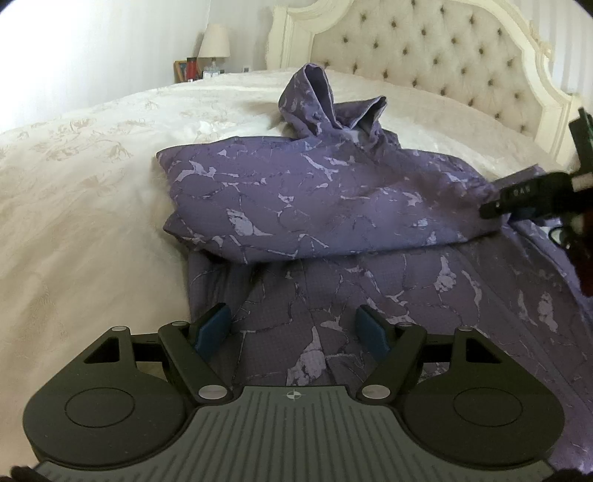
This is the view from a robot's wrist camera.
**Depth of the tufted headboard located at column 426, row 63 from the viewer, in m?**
Depth: 0.934 m.

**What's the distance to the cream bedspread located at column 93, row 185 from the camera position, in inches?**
Roughly 8.0 in.

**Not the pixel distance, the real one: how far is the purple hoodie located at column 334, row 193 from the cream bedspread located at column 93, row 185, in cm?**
roughly 22.8 cm

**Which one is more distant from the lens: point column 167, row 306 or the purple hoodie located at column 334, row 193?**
I'd go with the purple hoodie located at column 334, row 193.

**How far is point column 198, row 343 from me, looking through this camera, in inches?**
Roughly 3.7 in.

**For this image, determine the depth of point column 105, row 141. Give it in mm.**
About 290 mm.

